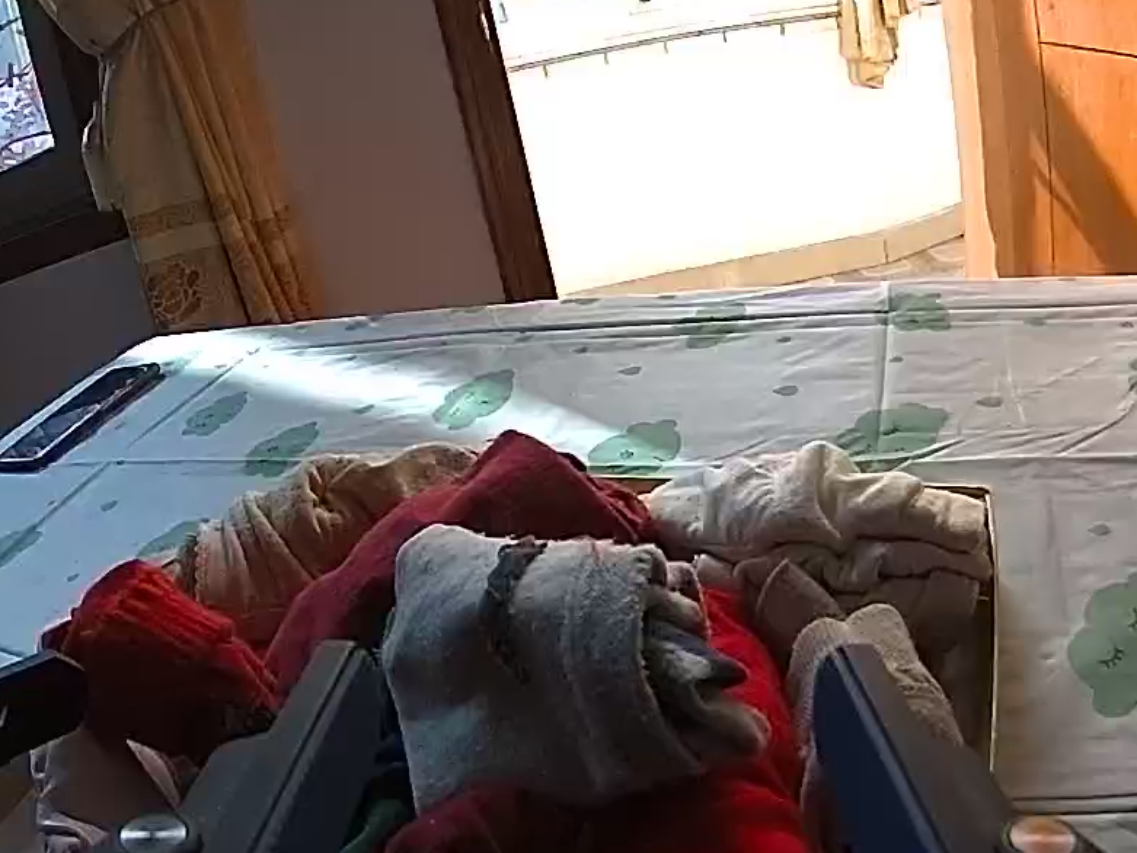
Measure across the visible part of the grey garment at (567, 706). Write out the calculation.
Real span ≈ 5.8 cm
Endpoints: (562, 540), (570, 805)
Apparent span = √((570 - 562)² + (805 - 540)²) = 265 px
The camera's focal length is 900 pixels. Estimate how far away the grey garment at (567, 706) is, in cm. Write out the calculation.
Distance from the camera = focal length · real span / apparent span = 900 · 5.8 / 265 = 19.7 cm
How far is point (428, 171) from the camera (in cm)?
119.3
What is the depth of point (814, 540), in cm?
25.7
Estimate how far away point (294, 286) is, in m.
1.179
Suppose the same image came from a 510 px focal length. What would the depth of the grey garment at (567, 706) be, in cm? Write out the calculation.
Distance from the camera = focal length · real span / apparent span = 510 · 5.8 / 265 = 11.2 cm
